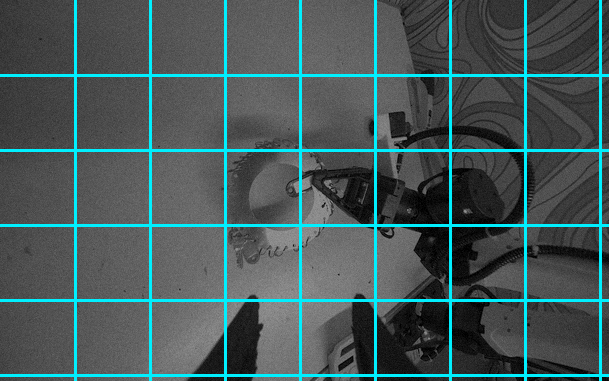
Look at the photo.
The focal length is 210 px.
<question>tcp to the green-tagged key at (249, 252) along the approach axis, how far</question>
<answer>5.6 inches</answer>
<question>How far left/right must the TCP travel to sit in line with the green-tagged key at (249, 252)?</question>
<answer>2.7 inches left</answer>
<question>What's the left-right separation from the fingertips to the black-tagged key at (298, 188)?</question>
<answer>0.3 inches left</answer>
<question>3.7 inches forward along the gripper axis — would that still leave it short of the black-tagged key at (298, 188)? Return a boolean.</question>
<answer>True</answer>
